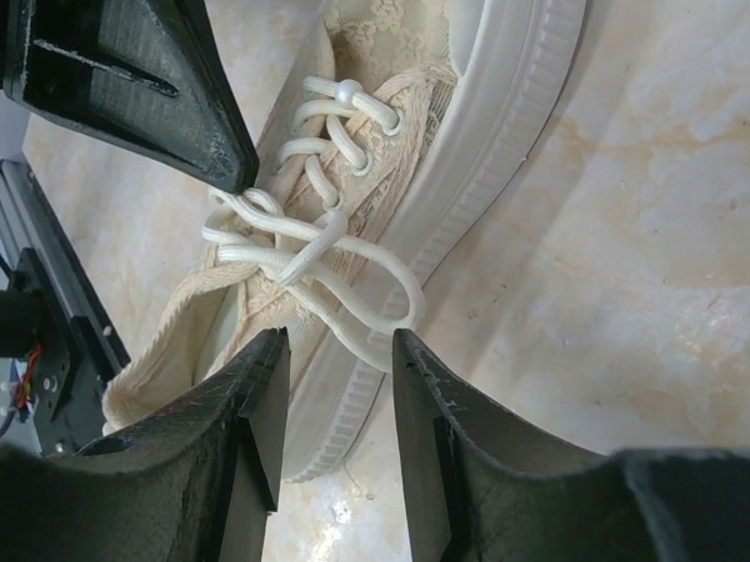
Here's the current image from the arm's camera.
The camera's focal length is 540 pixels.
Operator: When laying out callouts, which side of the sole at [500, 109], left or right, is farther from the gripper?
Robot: Right
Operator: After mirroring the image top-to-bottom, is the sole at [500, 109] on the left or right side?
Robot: Right
